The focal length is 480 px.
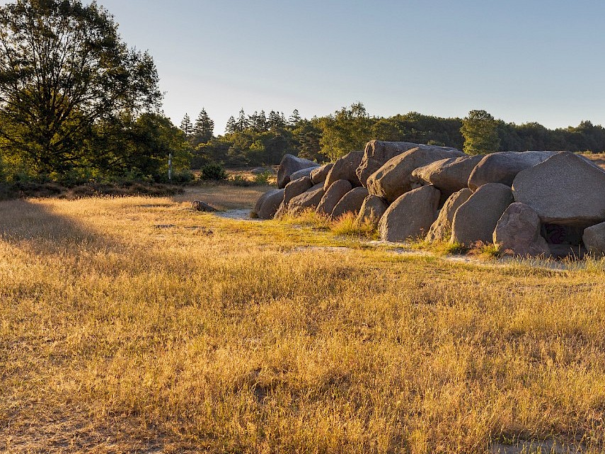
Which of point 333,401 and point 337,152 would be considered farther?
point 337,152

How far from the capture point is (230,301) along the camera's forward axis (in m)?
6.22

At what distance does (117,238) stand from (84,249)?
203 cm

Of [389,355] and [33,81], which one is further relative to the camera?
[33,81]

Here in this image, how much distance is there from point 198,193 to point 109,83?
10364 millimetres

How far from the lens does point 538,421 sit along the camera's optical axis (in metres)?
3.26

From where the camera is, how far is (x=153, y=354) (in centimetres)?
449

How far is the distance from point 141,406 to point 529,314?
4.23 m

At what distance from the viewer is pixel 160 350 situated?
459 centimetres

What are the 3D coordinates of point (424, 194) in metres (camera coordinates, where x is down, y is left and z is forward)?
(-0.87, -3.28, 12.85)

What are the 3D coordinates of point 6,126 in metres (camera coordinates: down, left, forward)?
(-6.56, 19.31, 32.49)

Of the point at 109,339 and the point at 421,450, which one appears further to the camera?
the point at 109,339

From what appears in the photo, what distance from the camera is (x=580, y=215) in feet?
31.9

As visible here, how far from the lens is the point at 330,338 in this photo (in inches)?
187

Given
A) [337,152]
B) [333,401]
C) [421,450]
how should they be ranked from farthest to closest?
[337,152] → [333,401] → [421,450]

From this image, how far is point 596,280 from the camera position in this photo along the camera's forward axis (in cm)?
739

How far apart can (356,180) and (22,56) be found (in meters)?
26.1

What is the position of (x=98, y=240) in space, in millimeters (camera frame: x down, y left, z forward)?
(302, 4567, 11046)

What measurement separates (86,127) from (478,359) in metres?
34.7

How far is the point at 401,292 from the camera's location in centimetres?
667

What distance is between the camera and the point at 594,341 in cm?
474

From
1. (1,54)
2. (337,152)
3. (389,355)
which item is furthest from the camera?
(337,152)

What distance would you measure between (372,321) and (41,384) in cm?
325
